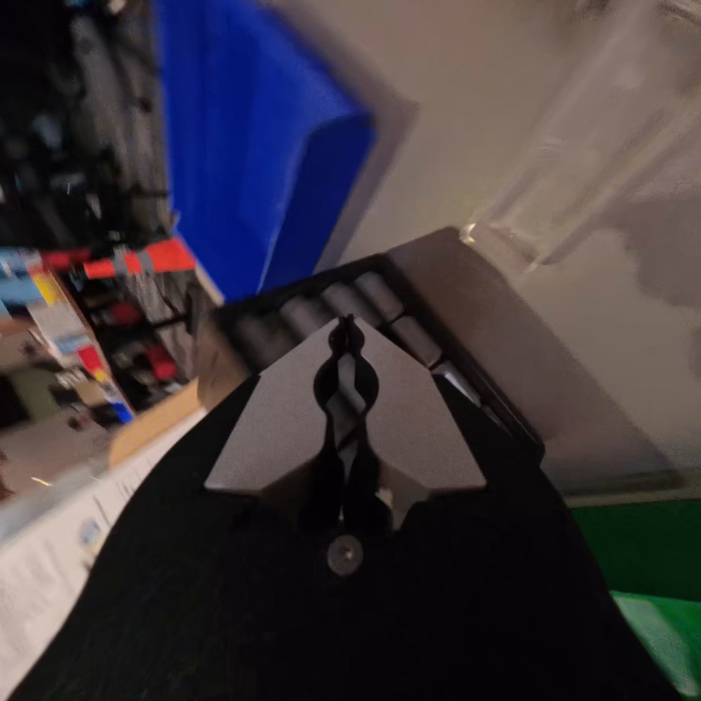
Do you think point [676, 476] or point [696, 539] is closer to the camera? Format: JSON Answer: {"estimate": "point [696, 539]"}
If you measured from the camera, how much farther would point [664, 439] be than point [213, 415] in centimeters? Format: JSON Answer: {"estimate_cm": 15.0}
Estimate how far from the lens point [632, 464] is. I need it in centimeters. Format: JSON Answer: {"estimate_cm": 25.3}
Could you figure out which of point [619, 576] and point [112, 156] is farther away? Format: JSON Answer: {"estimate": "point [112, 156]"}
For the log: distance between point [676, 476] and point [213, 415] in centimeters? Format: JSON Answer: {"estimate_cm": 34.7}
